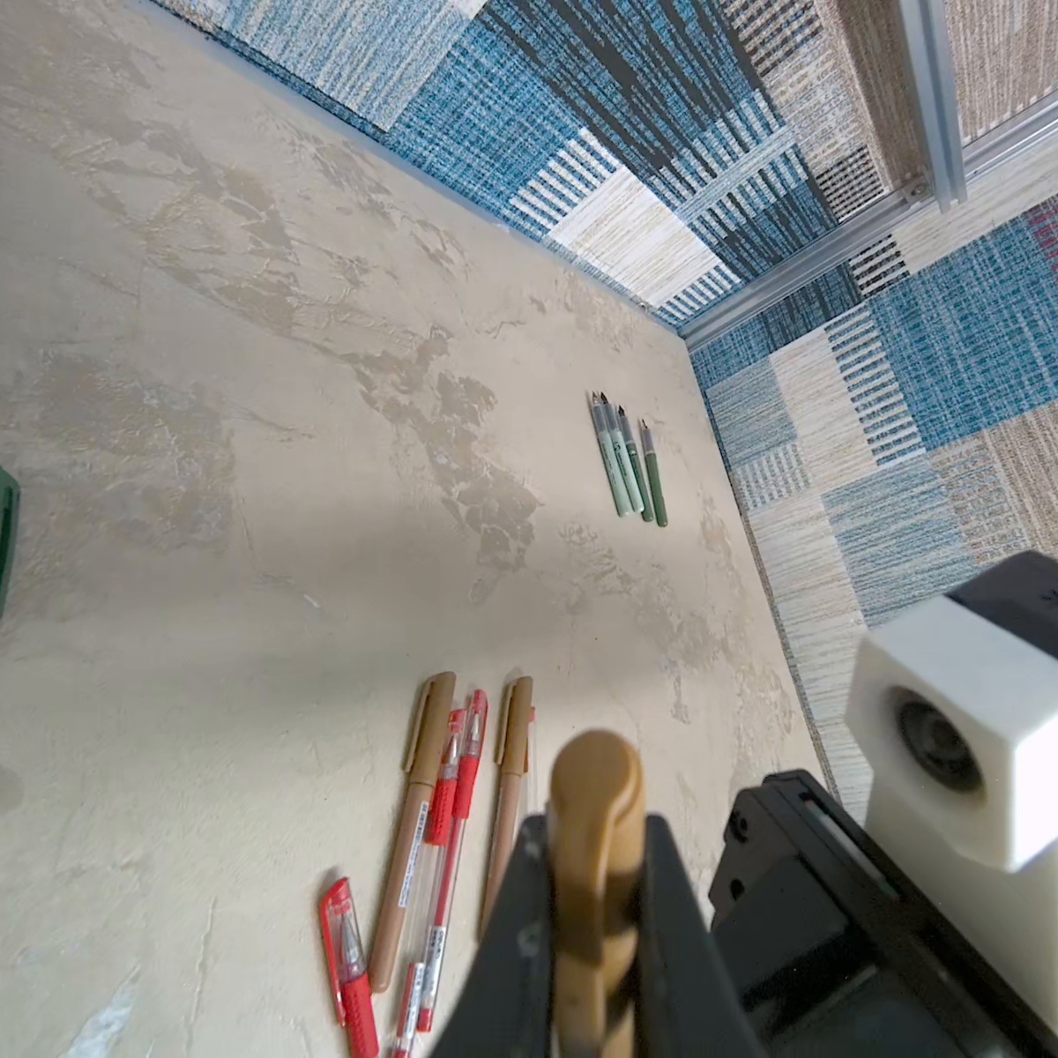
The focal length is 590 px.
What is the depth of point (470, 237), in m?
0.531
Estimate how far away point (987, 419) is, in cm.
73.3
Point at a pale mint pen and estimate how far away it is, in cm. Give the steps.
Pixel: (598, 409)
Opposite edges: (597, 403), (624, 514)
Apparent span = √((624 − 597)² + (514 − 403)²) = 114 px
Real span ≈ 11.0 cm
Depth = focal length × real span ÷ apparent span = 590 × 11.0 ÷ 114 = 56.9 cm
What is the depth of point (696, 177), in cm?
66.3
